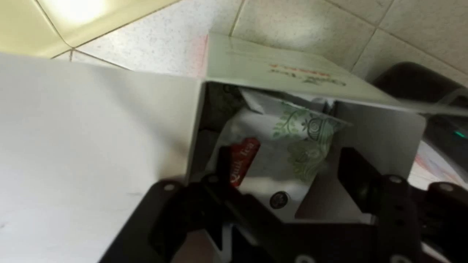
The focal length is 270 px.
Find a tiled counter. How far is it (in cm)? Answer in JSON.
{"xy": [310, 25], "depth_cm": 21.6}
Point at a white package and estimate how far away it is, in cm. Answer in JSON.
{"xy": [274, 153], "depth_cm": 16.0}
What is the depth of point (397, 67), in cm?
21.6
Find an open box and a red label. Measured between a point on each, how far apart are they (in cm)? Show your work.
Open box: at (384, 135), depth ≈ 13.8 cm
Red label: at (246, 159), depth ≈ 15.7 cm
Gap across the image ≈ 7.1 cm
Depth gap = 15.7 - 13.8 = 1.9 cm
Distance = √(gap across the image² + depth gap²) = √(7.1² + 1.9²) = 7.3 cm
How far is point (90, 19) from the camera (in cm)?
19.8
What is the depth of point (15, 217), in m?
0.122
